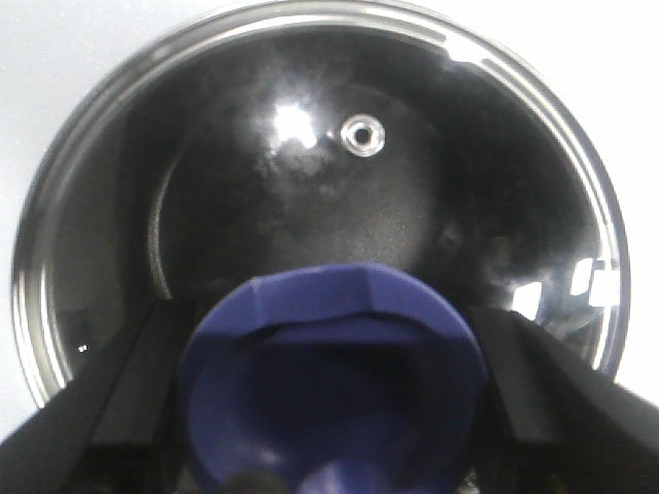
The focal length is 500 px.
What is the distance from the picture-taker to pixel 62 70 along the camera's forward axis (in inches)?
8.29

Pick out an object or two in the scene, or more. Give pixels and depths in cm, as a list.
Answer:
- knob (335, 381): 9.1 cm

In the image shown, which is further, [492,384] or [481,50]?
[481,50]

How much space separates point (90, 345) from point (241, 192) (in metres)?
0.089

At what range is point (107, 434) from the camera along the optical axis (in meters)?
0.073

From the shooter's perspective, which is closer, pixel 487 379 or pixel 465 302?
pixel 487 379

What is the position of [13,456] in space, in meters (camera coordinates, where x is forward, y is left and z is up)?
(0.068, 0.042, -0.031)

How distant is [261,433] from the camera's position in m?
0.091

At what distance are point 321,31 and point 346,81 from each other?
76 millimetres

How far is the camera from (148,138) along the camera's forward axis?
0.524 ft

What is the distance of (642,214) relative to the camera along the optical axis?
239 mm

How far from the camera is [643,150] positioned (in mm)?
232

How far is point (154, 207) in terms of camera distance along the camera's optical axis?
21.5 centimetres

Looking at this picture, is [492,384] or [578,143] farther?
[578,143]

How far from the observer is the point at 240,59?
0.139 metres

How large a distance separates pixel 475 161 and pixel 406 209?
38 millimetres

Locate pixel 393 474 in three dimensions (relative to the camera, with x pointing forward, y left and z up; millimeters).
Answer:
(90, -11, -45)

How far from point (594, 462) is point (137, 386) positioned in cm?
7.1
